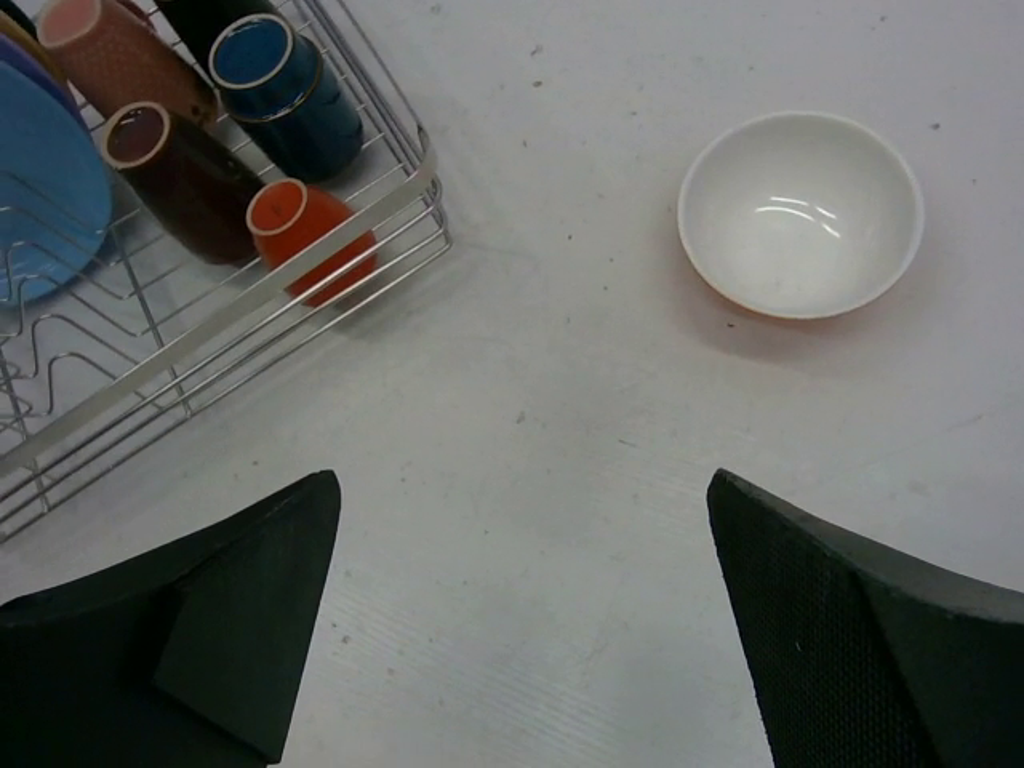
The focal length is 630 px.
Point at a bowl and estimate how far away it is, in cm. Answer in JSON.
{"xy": [802, 208], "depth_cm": 34.9}
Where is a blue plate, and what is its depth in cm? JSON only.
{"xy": [55, 183], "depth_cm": 39.3}
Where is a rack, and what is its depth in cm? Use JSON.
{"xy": [112, 360], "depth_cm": 43.0}
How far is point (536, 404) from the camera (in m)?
0.37
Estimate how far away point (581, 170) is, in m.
0.40
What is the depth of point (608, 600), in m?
0.33
